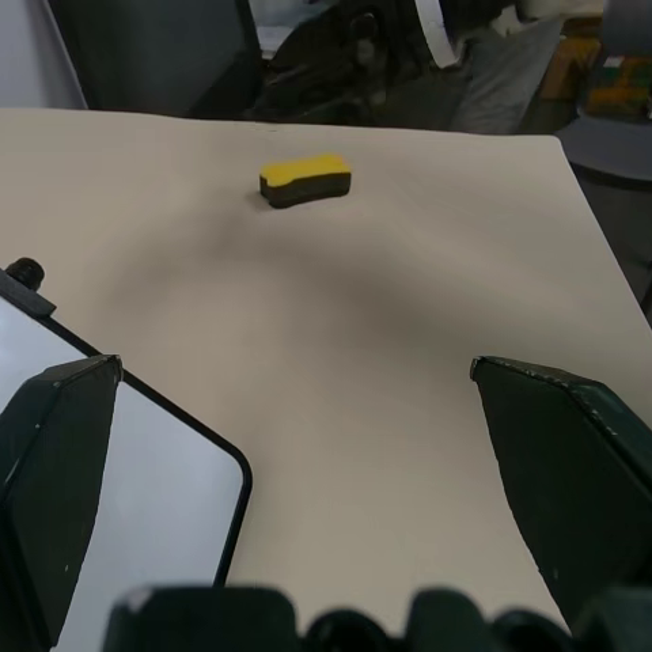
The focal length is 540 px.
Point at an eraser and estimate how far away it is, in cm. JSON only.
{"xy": [307, 179], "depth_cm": 43.8}
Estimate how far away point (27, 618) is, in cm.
6.6
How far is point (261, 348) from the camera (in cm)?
31.5
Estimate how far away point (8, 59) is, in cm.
85.6
